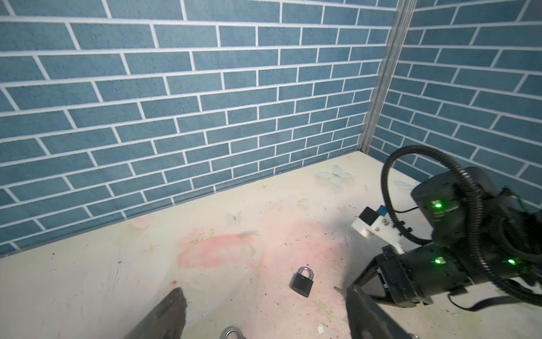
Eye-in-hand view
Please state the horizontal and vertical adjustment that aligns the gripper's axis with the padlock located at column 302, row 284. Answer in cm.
7.3 to the right; 21.8 down

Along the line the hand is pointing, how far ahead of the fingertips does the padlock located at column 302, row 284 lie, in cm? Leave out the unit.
17.2

